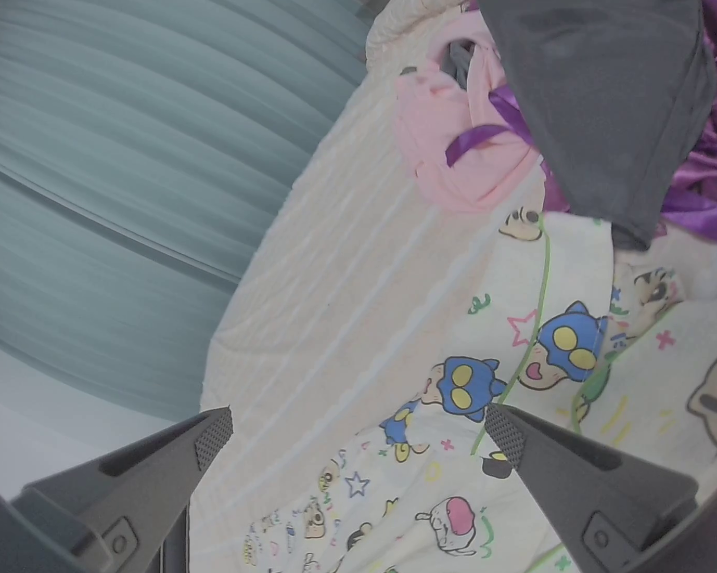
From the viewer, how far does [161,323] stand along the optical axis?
4.751 feet

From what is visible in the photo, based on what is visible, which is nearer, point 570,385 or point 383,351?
point 570,385

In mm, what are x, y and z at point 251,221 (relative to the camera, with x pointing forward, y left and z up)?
(1339, 564, 343)

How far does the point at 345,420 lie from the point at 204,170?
1345 millimetres

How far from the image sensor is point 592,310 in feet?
0.36

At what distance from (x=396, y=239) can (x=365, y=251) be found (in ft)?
0.19

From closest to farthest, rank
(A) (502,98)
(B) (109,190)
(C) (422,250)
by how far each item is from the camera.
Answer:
(A) (502,98) → (C) (422,250) → (B) (109,190)

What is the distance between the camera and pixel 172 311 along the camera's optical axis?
1.44 m

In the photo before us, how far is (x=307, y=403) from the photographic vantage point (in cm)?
32.9

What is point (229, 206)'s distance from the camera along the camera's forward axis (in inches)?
49.86

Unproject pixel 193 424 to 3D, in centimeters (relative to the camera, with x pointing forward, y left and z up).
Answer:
(7.1, 5.1, -4.3)

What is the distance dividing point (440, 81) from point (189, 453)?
12.68 inches

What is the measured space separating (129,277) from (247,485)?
58.09 inches

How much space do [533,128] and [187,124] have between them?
1.42 metres

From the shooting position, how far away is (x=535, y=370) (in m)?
0.13

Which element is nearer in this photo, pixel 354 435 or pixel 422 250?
pixel 354 435

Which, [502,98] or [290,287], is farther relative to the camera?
[290,287]

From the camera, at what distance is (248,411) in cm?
48.5

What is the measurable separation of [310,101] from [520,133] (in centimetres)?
127.6

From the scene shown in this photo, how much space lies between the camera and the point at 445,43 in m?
0.22

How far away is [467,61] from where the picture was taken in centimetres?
20.1

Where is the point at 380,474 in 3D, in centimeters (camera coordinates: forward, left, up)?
(18.4, -1.7, -14.5)

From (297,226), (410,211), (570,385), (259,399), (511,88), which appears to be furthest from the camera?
(297,226)
